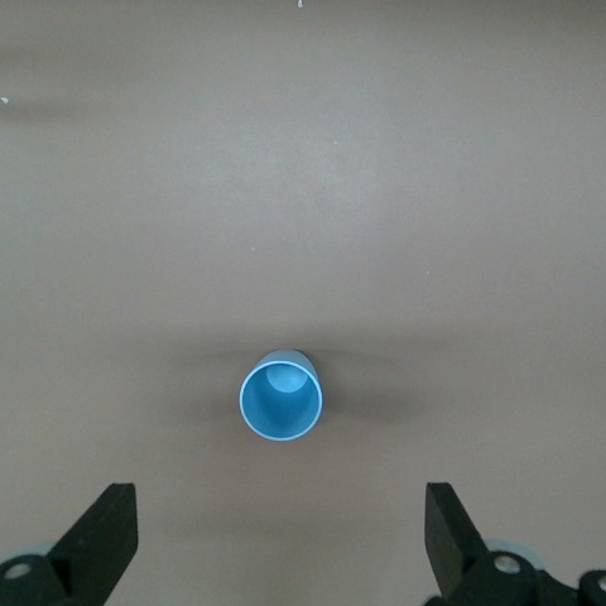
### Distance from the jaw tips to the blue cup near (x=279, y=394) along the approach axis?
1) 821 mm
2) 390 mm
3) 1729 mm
2)

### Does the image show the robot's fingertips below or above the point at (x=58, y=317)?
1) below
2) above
1)

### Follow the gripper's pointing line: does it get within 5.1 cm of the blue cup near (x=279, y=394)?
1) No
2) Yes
1)

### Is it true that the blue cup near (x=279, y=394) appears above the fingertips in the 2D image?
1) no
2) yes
2)

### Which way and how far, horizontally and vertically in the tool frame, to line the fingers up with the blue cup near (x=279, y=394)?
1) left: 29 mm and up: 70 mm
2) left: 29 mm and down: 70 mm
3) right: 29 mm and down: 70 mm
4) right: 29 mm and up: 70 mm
2)

